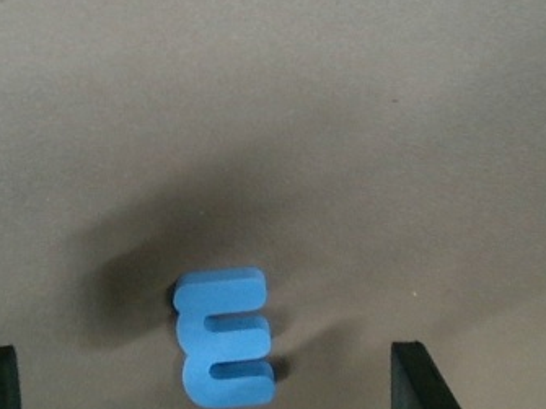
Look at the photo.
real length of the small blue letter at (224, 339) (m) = 0.037
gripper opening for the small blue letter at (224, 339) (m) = 0.024
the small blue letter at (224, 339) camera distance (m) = 0.163
